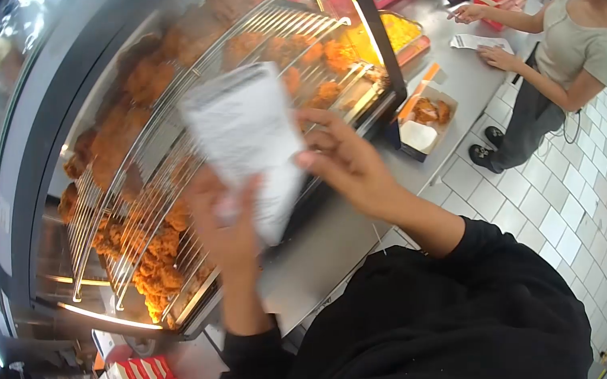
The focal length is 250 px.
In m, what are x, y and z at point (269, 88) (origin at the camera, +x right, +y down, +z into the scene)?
(-0.028, -0.079, 0.181)

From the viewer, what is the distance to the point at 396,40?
25.48 inches

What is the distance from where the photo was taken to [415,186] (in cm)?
57.9

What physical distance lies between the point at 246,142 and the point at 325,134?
8.2cm

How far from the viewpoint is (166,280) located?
48.7cm

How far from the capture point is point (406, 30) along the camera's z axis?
0.635 meters

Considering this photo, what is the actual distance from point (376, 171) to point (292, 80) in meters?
0.393

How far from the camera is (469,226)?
0.904ft

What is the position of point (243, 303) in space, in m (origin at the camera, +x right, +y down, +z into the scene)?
(-0.073, 0.130, 0.258)

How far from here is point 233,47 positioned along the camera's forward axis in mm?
438

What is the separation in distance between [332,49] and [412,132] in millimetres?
274

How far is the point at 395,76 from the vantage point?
0.464 metres

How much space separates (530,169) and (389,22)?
1288mm

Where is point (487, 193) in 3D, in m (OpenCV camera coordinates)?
(1.069, 0.021, 1.152)

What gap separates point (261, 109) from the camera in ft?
0.616

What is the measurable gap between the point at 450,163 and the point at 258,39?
4.191 feet

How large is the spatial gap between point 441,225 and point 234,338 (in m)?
0.342

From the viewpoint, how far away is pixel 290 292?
0.675 m
